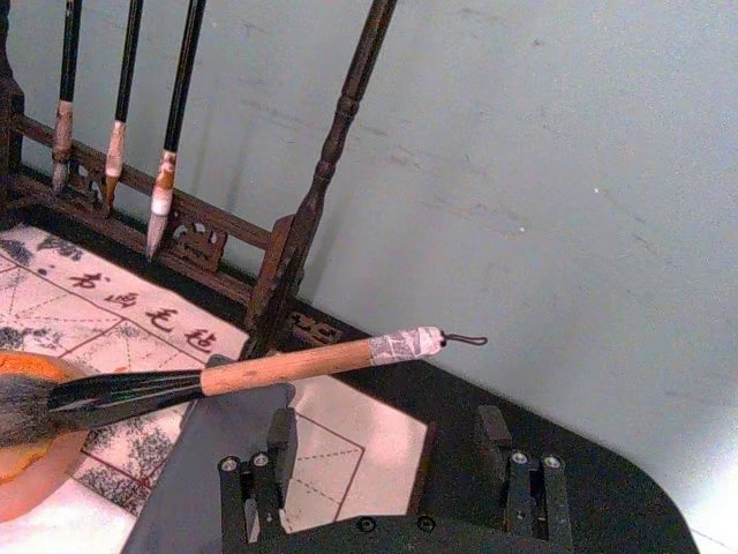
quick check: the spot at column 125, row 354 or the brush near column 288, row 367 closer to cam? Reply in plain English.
Looking at the spot at column 125, row 354 and the brush near column 288, row 367, the camera sits closer to the brush near column 288, row 367.
